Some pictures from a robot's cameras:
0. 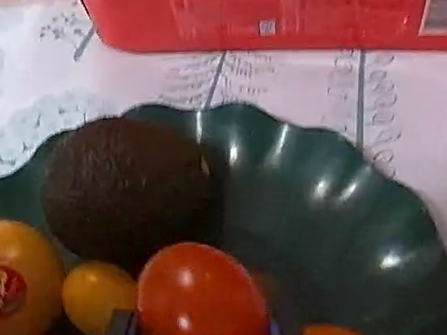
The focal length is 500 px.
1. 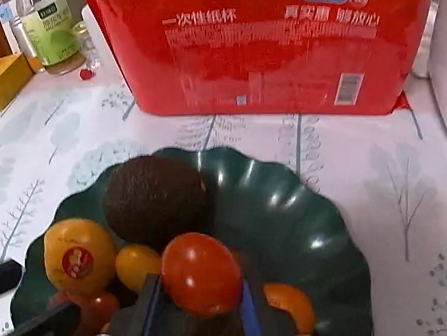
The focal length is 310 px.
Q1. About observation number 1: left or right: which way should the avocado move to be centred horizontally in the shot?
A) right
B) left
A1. A

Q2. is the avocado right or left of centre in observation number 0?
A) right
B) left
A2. B

